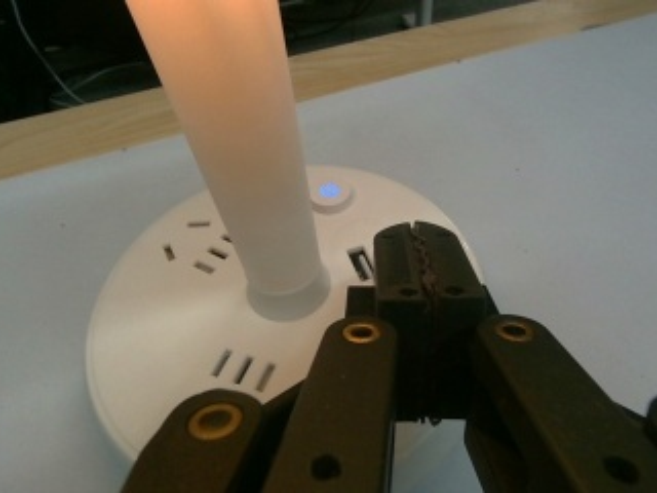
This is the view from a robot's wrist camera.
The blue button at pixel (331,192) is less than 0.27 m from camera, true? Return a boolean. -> true
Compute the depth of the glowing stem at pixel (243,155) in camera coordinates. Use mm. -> about 87 mm
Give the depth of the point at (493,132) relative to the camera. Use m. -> about 0.222 m
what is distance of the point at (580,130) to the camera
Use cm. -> about 21.6 cm
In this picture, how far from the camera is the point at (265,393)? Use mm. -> about 114 mm
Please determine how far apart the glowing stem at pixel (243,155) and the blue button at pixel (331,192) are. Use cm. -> about 7.2 cm
